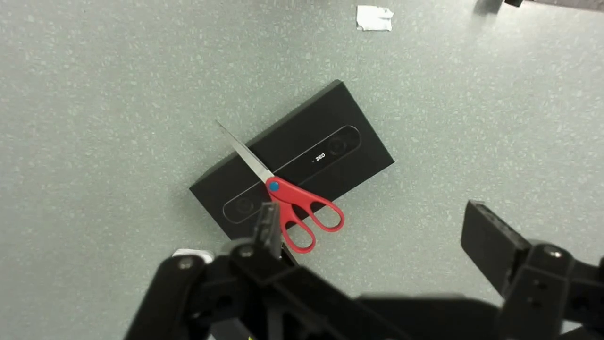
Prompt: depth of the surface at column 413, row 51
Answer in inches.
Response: 16.2 in.

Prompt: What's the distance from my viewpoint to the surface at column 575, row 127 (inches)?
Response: 16.8 in.

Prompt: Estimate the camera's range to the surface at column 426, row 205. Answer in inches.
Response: 18.1 in.

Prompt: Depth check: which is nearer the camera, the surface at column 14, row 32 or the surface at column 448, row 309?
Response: The surface at column 448, row 309.

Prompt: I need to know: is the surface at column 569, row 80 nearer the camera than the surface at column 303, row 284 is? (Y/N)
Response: N.

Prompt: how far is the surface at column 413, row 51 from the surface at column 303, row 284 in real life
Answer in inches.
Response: 15.2 in.

